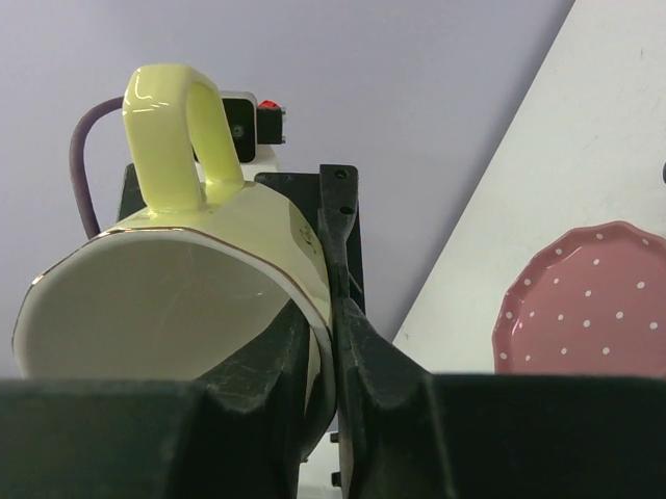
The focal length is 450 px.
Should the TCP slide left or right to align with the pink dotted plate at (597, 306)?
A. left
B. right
B. right

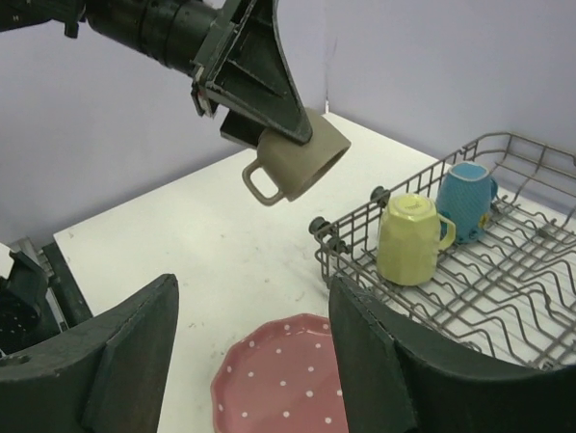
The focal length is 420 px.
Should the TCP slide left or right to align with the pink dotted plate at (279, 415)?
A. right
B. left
A. right

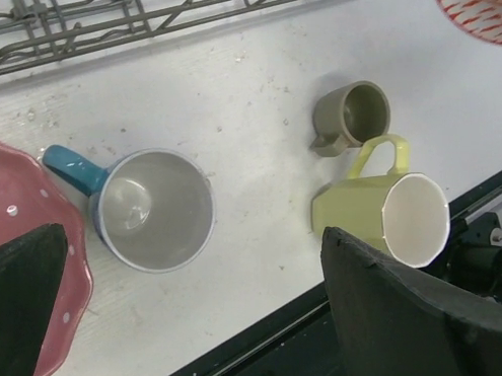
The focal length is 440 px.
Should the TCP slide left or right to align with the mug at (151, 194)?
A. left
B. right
A. left

